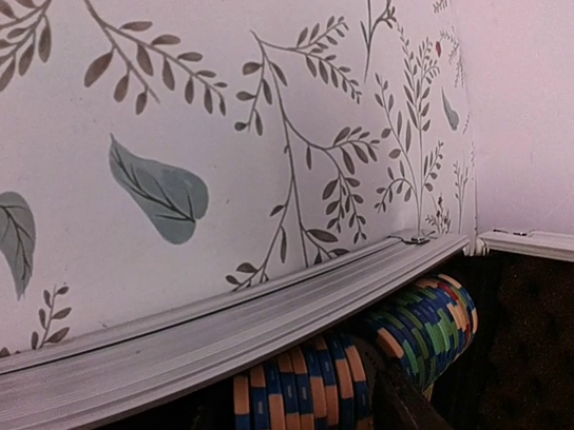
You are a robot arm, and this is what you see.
real distance the point at (x=91, y=265) to the point at (x=316, y=421): 6.5 cm.
farther from lens, the point at (x=147, y=236) or the point at (x=405, y=110): The point at (x=405, y=110).
foreground pick, the point at (x=27, y=371) vs the point at (x=195, y=167): The point at (x=27, y=371).
the point at (x=91, y=265) depth value: 7.7 cm.
viewer distance to the point at (x=316, y=421): 7.6 cm.
